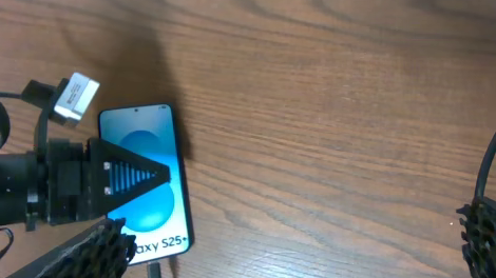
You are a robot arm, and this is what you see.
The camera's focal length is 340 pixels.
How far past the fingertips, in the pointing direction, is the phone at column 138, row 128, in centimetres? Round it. around 25 cm
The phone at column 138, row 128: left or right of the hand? left
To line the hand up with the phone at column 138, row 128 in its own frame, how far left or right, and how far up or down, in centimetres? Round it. left 15 cm and down 9 cm
